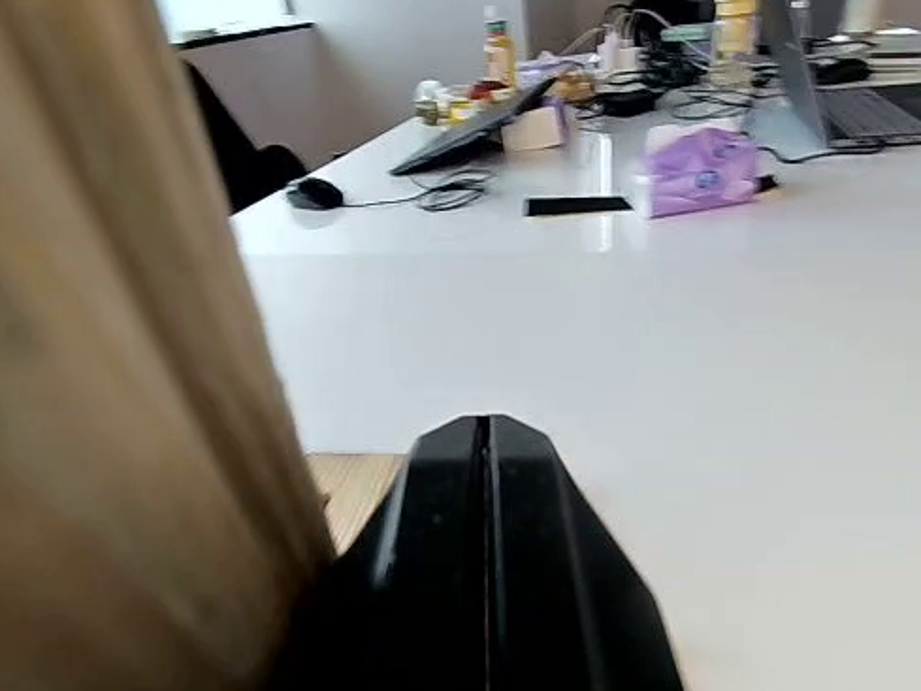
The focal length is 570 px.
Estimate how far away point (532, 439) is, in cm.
9.0
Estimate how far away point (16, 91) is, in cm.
4.6
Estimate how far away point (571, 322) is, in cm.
46.0
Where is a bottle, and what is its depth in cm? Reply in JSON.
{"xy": [500, 48], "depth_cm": 124.3}
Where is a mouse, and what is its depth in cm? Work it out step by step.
Location: (311, 192)
Edges: (289, 193), (343, 193)
Span in the image = 343 - 289 = 54 px
Physical span: about 8.4 cm
Distance = focal length * physical span / span in the image = 570 * 8.4 / 54 = 88.7 cm
